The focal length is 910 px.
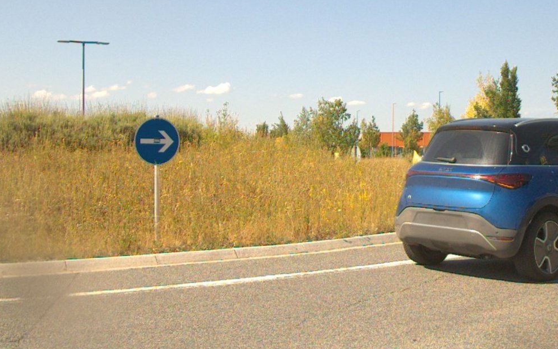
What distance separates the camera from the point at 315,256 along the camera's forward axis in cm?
1115

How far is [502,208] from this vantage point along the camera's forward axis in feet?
28.7

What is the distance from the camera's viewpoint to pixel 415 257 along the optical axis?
1021cm

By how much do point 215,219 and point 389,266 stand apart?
10.7 ft

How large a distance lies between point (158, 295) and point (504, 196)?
3411 mm

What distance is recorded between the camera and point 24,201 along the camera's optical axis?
13583 mm

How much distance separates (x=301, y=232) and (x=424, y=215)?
3.67 m

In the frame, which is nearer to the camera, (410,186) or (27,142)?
(410,186)

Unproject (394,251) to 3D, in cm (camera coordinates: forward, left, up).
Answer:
(1016, -129, -82)

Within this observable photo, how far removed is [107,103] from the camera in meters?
19.2

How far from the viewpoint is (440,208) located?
9.00m

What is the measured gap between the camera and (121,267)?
10.3 m

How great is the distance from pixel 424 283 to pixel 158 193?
6430mm

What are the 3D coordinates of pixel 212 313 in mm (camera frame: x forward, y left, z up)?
(7802, 549, -1109)

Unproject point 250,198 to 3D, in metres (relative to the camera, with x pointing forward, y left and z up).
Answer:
(14.79, 0.45, -0.37)

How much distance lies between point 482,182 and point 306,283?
1.98 m

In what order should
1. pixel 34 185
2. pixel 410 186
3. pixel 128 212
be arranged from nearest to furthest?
pixel 410 186 → pixel 128 212 → pixel 34 185

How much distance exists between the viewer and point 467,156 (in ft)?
30.1

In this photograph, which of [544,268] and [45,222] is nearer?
[544,268]

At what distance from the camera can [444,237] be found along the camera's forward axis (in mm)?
9022

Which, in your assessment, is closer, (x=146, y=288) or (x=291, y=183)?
(x=146, y=288)

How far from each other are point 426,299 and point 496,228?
3.50ft

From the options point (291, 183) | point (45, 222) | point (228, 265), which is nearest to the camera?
point (228, 265)
